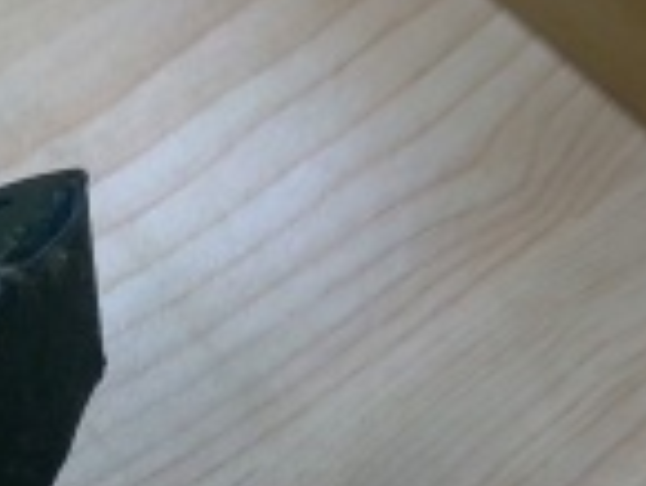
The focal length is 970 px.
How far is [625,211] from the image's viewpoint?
0.528ft

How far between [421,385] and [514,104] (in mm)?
56

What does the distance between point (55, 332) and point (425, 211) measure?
82mm

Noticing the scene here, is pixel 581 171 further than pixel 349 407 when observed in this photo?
Yes

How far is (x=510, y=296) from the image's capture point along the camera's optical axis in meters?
0.153

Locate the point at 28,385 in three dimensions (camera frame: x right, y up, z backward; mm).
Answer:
(-26, -12, -85)

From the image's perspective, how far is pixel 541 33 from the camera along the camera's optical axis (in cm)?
17.7

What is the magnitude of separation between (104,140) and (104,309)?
0.104 ft

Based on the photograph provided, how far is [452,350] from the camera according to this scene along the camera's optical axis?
0.487 ft

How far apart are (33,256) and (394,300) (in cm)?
7.5

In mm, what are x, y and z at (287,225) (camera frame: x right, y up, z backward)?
(-6, 3, -159)

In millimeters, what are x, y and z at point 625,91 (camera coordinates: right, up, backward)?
(53, 26, -167)

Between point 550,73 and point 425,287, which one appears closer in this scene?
point 425,287

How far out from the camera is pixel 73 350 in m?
0.096

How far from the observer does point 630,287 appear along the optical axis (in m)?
0.154

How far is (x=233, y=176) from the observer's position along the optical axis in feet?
0.535

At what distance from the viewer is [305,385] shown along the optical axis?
0.145m

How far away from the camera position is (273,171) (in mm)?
163

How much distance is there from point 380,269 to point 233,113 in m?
0.039

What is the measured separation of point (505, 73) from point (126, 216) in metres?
0.072
